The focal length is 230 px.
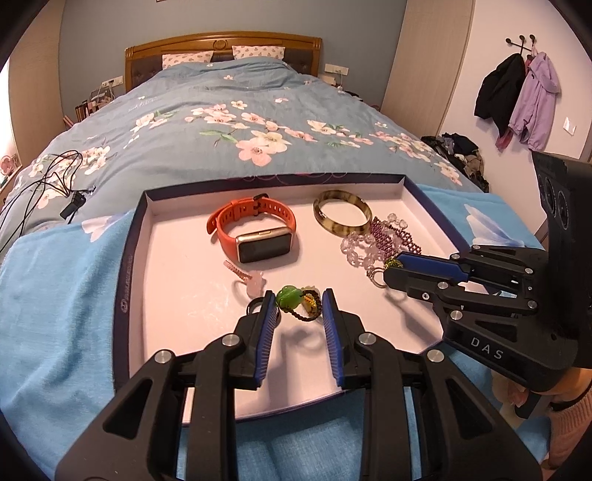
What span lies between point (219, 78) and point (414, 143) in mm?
1280

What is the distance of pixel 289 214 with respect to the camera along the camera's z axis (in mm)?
194

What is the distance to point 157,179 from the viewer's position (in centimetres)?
32.4

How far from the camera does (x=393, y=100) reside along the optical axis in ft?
6.51

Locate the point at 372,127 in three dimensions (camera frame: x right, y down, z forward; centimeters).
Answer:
(30.3, -45.6, 82.3)

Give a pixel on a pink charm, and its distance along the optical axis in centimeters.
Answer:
(255,283), 15.9 centimeters

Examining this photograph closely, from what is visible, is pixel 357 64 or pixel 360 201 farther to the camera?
pixel 357 64

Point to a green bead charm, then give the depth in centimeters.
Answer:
(288,297), 12.0 centimeters

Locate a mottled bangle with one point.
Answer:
(342,218)

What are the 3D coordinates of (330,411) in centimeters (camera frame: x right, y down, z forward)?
(1.9, 10.4, 10.7)

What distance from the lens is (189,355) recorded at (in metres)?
0.07

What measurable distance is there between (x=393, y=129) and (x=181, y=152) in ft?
2.77

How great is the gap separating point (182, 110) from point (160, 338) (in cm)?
66.3

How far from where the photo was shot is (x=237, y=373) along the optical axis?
0.06 m

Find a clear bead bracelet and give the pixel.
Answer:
(357,248)

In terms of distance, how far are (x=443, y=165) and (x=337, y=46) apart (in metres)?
1.86

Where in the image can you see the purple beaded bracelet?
(392, 233)

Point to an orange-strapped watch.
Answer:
[255, 229]

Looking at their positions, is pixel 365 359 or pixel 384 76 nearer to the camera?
pixel 365 359

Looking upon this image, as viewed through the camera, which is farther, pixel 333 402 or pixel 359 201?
pixel 359 201

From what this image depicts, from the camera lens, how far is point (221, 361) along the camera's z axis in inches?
2.52

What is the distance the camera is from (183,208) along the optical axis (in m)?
0.19

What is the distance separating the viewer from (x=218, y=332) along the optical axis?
13.2cm
